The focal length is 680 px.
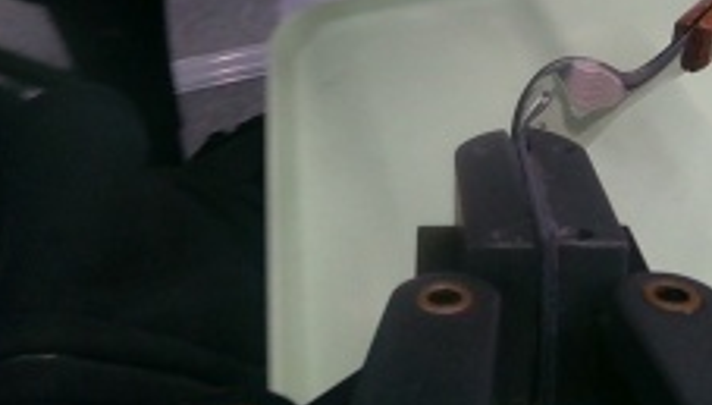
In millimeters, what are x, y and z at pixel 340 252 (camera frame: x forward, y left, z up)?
(265, 5, -19)

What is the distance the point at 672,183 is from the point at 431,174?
9.6 cm

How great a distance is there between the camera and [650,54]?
29.4cm

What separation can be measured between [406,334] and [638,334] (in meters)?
0.023

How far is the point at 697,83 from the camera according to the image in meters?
0.278

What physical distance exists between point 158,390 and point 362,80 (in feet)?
0.537

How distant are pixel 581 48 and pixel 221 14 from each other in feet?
5.186

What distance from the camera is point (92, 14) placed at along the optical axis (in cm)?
49.2

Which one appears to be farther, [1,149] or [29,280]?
[1,149]

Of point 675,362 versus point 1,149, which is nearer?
point 675,362

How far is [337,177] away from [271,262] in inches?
1.97

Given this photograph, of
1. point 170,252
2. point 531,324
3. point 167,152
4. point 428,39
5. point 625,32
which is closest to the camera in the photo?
point 531,324

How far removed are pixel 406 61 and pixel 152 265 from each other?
0.477 ft

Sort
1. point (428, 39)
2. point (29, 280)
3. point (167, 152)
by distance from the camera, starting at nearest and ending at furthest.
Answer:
point (29, 280)
point (428, 39)
point (167, 152)

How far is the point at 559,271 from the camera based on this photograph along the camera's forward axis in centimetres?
8.0

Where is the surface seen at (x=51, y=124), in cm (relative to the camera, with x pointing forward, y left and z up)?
(31.1, 12.9, 3.4)

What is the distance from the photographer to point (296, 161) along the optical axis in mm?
299

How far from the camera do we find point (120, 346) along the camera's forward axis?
0.229 meters

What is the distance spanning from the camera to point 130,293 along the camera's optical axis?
9.97 inches

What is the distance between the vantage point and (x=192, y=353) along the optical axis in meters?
0.244

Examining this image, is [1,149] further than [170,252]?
Yes

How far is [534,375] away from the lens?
0.083 m

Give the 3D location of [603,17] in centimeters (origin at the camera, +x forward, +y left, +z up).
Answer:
(31.7, -12.2, 9.1)
